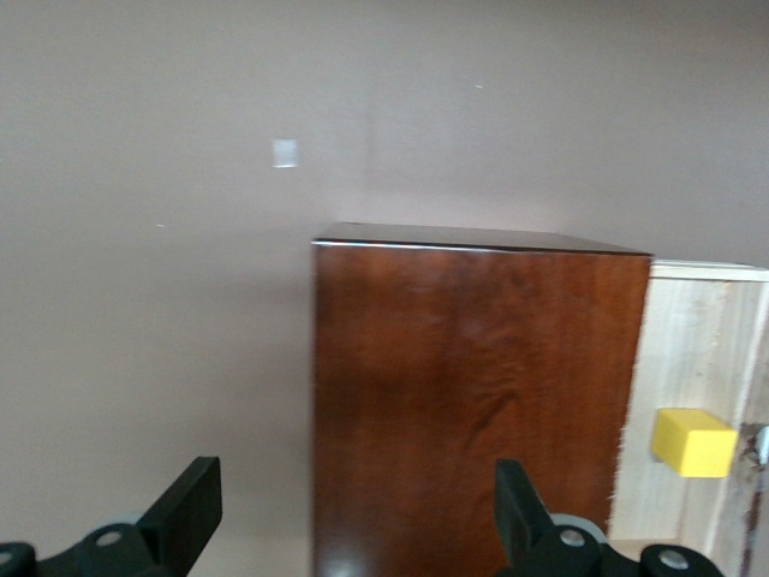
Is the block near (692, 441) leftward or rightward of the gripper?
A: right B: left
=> A
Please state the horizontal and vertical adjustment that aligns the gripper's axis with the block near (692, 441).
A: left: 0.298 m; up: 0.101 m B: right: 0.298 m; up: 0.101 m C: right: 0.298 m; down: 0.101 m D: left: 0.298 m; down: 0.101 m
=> C
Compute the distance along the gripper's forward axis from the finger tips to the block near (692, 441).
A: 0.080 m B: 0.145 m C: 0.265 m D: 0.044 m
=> C
